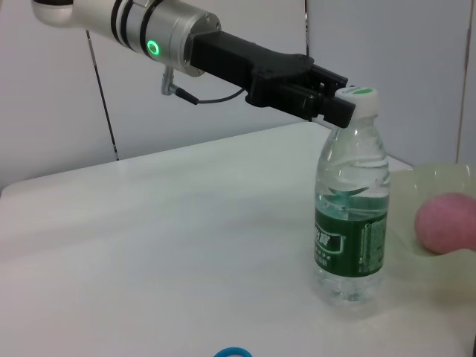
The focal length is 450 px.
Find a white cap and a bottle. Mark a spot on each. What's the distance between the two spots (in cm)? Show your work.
White cap: pixel (364, 97), depth ≈ 34.4 cm
Bottle: pixel (352, 178), depth ≈ 35.3 cm
Difference in the image plane ≈ 6.3 cm
Depth difference = 35.3 − 34.4 = 0.9 cm
Total distance = √(difference in the image plane² + depth difference²) = √(6.3² + 0.9²) = 6.4 cm
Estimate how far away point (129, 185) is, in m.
0.731
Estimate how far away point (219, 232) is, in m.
0.562
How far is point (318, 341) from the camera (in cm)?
37.9
